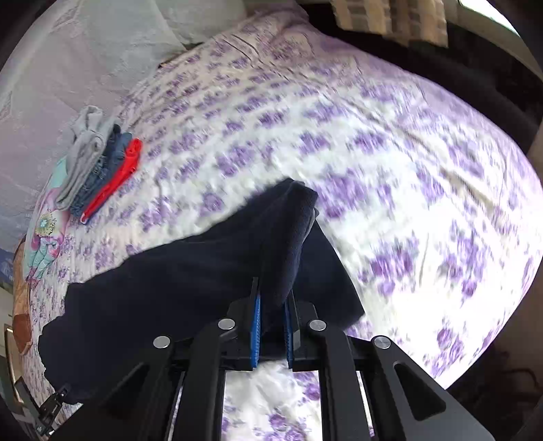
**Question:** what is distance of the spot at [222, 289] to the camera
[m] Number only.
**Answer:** 0.158

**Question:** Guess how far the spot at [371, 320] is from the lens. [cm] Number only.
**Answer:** 14.4

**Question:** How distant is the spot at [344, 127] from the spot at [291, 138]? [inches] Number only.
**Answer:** 3.1

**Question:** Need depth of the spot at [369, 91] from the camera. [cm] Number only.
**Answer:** 29.8

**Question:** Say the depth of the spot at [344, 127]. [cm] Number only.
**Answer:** 26.6

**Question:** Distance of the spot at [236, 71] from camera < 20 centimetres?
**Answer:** no

